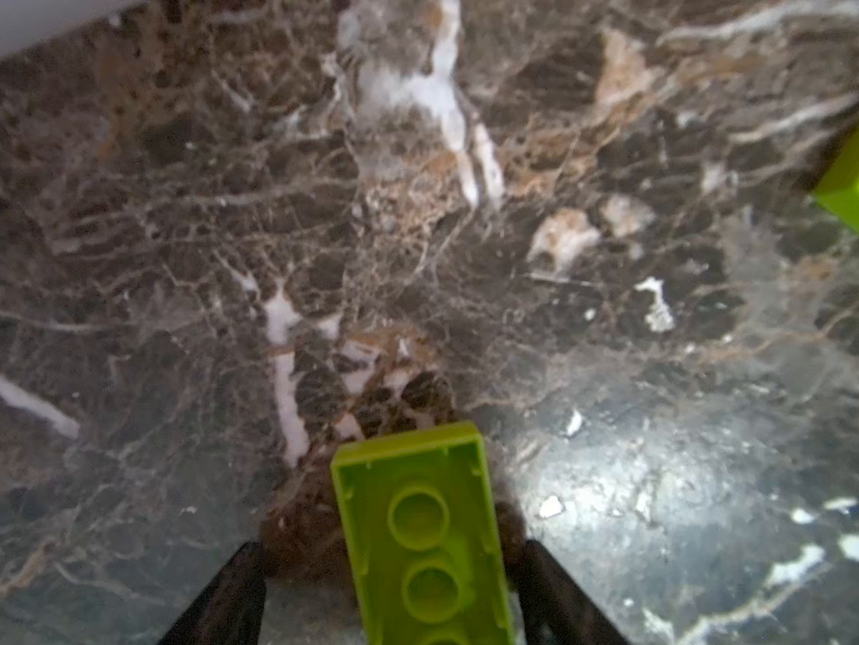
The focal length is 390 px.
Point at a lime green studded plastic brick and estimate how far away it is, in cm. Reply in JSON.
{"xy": [411, 480], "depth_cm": 8.4}
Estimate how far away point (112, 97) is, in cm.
8.9
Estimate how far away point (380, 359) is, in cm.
9.3
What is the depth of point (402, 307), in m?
0.092
